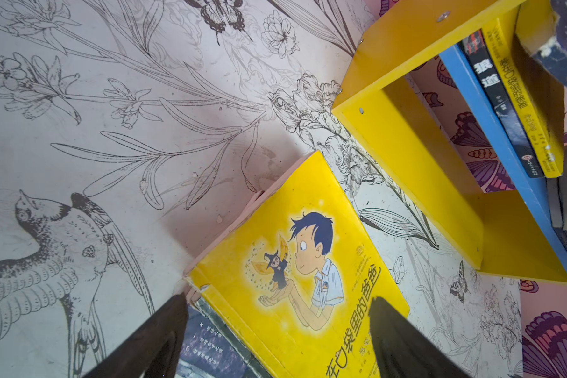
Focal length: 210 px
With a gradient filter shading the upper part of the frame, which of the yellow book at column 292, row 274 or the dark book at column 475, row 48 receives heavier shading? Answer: the dark book
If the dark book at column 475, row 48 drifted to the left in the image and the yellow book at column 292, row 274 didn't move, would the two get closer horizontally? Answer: yes
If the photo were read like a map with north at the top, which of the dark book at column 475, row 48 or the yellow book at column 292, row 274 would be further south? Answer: the yellow book
